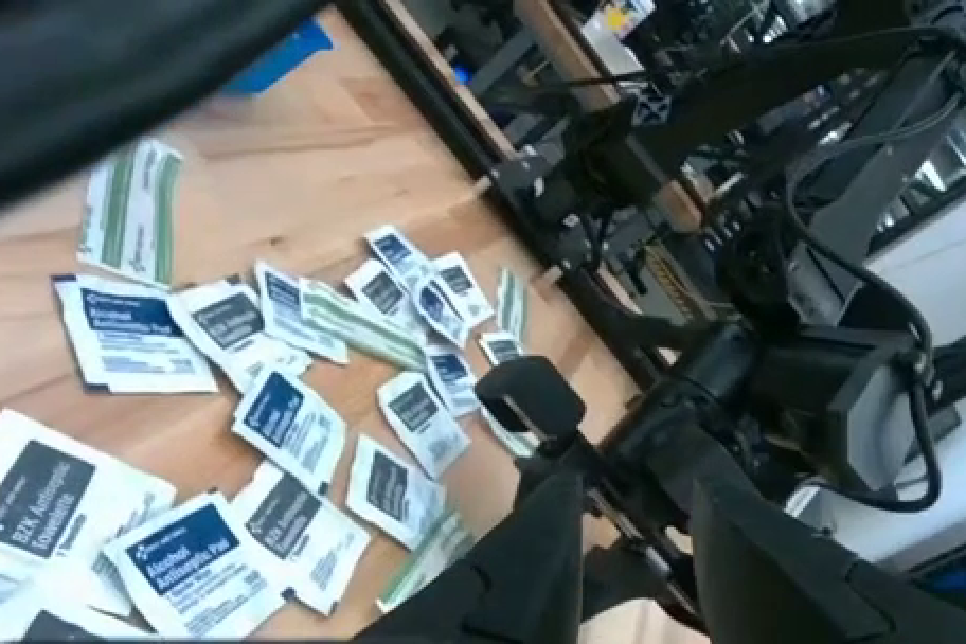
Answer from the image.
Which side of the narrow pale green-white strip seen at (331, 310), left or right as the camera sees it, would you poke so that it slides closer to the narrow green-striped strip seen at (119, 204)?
right
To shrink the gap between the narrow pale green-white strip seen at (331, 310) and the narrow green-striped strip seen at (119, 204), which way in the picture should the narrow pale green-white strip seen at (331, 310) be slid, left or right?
left
